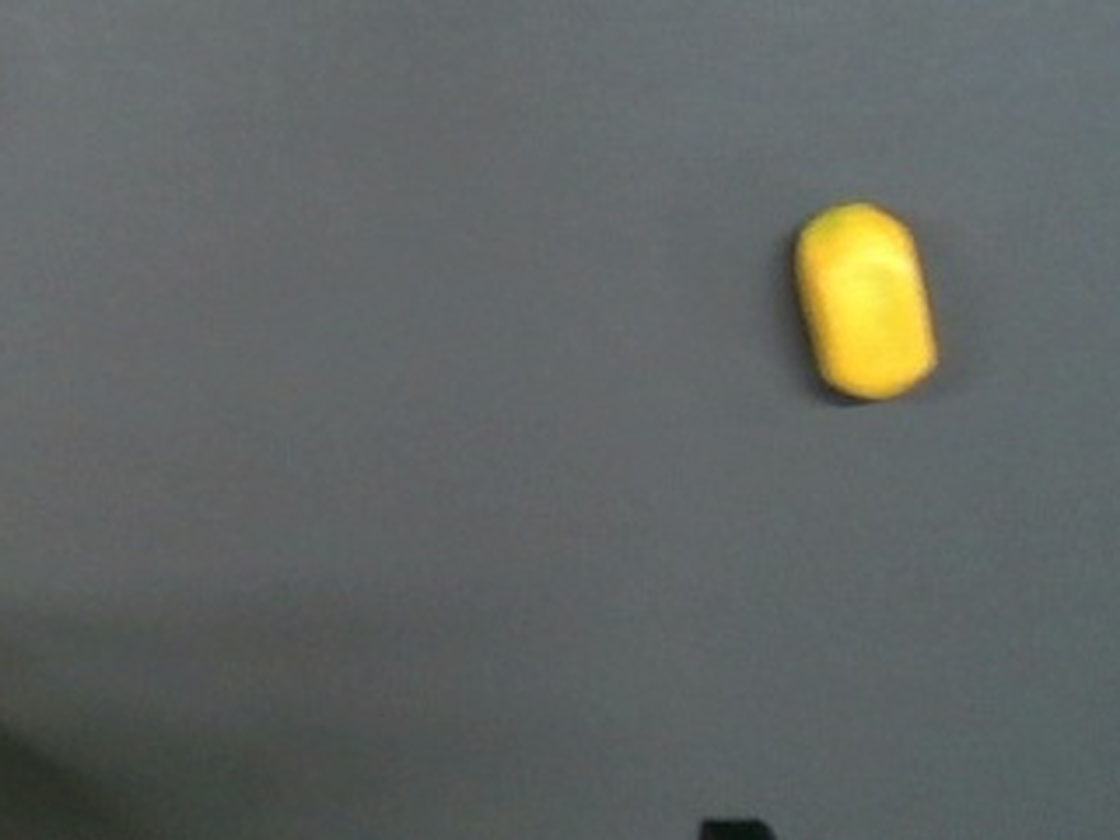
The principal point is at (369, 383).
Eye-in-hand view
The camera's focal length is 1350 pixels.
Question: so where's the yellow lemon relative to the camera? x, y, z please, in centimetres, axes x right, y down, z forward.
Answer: (20.1, -3.1, 54.6)

